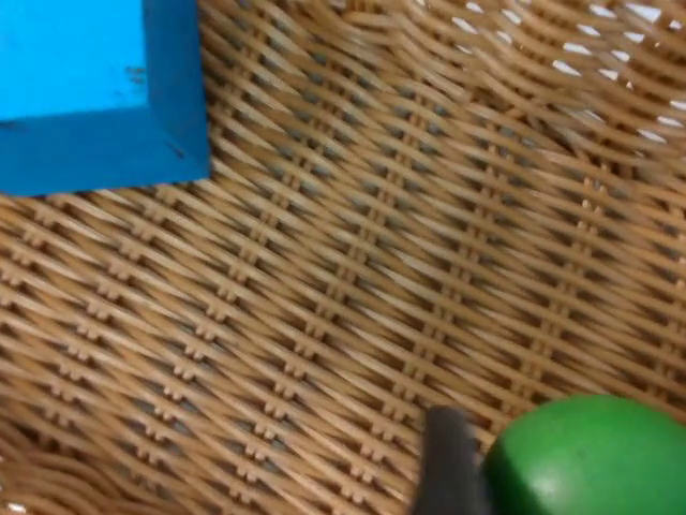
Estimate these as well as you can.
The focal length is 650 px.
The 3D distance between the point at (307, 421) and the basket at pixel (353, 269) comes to 4 centimetres.
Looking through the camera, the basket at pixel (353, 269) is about 17 centimetres away.
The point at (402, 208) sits 17 centimetres from the camera.
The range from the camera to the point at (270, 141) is 17 centimetres.
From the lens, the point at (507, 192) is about 17 centimetres away.
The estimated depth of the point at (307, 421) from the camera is 17 centimetres.
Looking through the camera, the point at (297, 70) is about 17 centimetres away.
